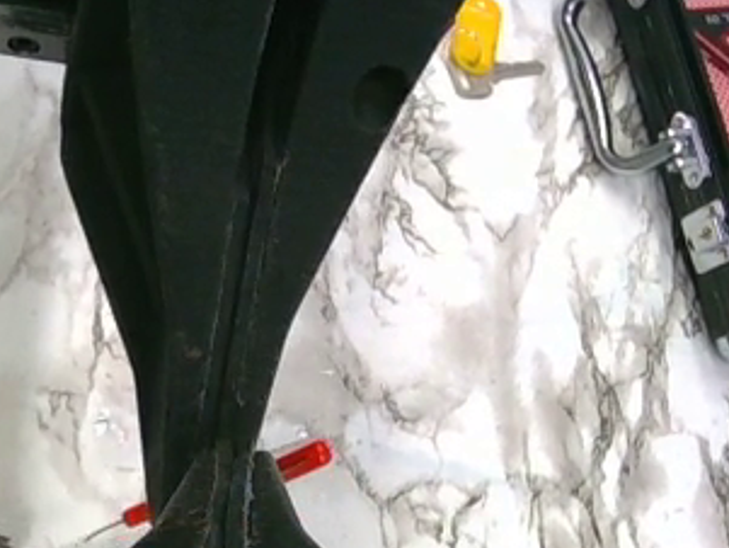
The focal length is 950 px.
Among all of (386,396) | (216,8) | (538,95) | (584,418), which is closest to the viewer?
(216,8)

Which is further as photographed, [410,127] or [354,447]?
[410,127]

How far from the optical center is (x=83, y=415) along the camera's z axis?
1.145 ft

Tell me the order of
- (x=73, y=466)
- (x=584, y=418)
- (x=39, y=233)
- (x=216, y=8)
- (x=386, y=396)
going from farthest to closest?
1. (x=584, y=418)
2. (x=386, y=396)
3. (x=39, y=233)
4. (x=73, y=466)
5. (x=216, y=8)

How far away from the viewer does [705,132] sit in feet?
1.499

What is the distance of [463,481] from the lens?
397 mm

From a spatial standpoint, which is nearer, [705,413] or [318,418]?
[318,418]

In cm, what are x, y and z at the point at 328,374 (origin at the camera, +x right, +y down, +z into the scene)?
(-1.5, 4.2, 39.1)

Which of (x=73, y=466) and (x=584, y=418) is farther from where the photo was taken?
(x=584, y=418)

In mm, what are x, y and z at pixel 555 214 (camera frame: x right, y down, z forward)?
(89, -27, 461)

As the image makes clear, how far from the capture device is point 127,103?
6.26 inches

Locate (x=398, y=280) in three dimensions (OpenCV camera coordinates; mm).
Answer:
(14, 3, 418)

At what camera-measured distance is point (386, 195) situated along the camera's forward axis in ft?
1.412

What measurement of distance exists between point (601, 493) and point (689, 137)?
0.169 m

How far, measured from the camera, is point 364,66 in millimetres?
131

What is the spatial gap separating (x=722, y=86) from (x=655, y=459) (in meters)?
0.191

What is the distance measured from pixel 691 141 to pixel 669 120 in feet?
0.072

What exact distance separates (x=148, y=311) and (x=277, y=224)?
38 mm

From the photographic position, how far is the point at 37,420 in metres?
0.342

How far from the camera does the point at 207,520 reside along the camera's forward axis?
0.359 feet

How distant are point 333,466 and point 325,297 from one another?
0.072m

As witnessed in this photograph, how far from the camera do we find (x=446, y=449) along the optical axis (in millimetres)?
399

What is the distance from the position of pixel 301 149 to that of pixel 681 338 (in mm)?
367
